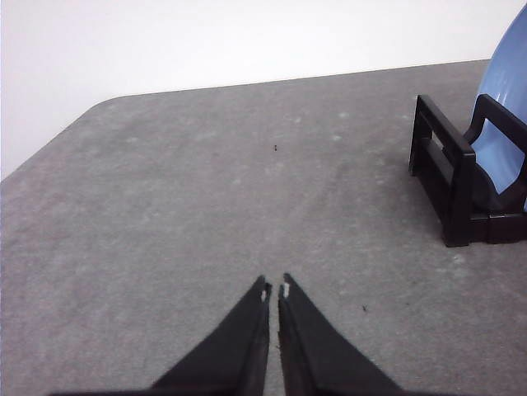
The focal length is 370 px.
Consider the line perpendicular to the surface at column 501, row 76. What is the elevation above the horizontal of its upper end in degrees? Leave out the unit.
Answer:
32
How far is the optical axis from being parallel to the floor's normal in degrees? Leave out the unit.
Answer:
57
